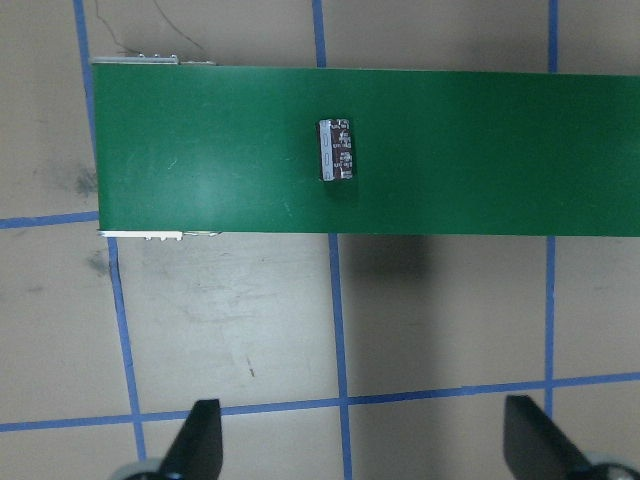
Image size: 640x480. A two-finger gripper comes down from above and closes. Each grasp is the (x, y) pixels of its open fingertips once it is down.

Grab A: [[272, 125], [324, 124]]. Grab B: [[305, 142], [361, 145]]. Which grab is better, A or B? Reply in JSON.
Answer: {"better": "B", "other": "finger_hits_object"}

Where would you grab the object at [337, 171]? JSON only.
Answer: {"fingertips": [[308, 151], [360, 149]]}

